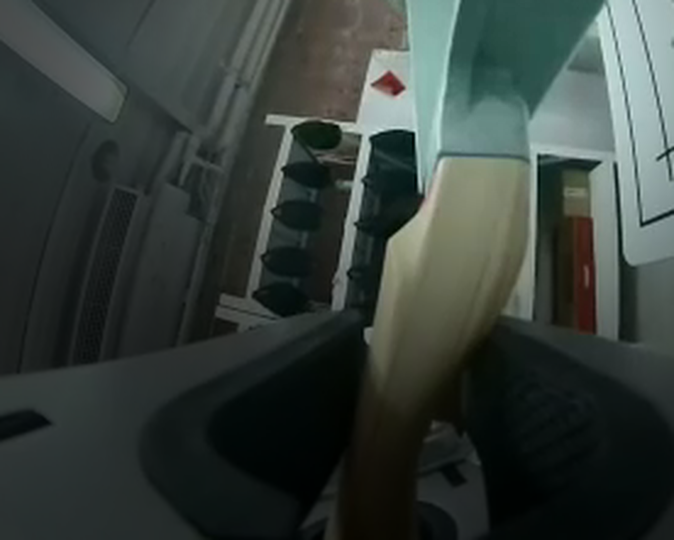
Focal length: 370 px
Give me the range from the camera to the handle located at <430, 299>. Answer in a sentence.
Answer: Seen from the camera, the handle located at <430, 299> lies at a depth of 0.08 meters.
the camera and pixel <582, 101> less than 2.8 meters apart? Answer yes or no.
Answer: Yes
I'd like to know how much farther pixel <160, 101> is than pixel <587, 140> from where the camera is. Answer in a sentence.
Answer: Relative to the camera, pixel <160, 101> is deeper than pixel <587, 140> by 0.36 meters.
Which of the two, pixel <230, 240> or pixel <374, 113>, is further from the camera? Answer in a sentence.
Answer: Looking at pixel <230, 240> and pixel <374, 113>, the one further back is pixel <230, 240>.
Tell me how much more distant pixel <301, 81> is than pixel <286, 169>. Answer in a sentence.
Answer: Seen from the camera, pixel <301, 81> lies further off than pixel <286, 169> by about 0.75 meters.
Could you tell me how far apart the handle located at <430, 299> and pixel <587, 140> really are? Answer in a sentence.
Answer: From the handle located at <430, 299> to pixel <587, 140> it is 1.98 meters.
